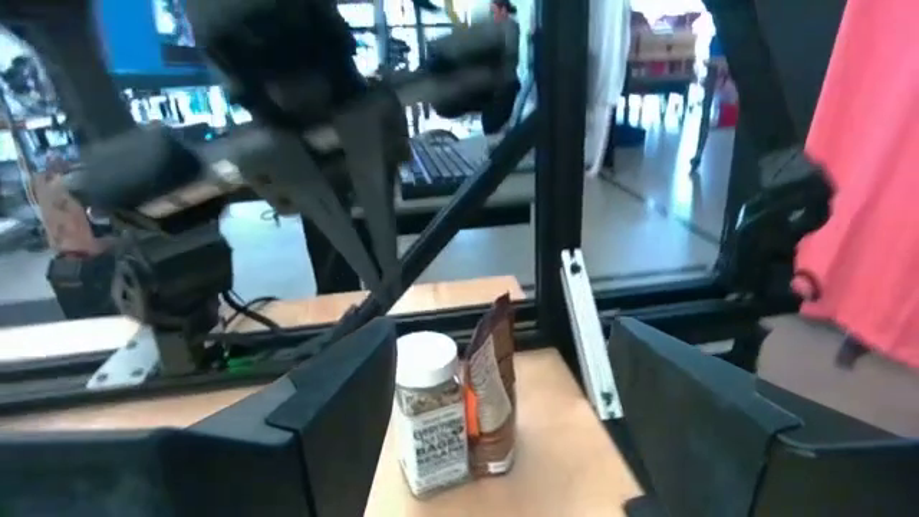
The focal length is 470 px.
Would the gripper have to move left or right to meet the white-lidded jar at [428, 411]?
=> left
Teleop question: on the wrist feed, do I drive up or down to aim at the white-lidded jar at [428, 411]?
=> down
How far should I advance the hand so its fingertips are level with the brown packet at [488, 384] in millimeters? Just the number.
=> 154
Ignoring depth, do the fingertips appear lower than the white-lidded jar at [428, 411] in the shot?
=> no
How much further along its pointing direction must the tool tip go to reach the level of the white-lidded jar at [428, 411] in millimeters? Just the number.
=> 140
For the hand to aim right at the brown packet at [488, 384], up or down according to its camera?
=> down
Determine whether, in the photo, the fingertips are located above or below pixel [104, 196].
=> below
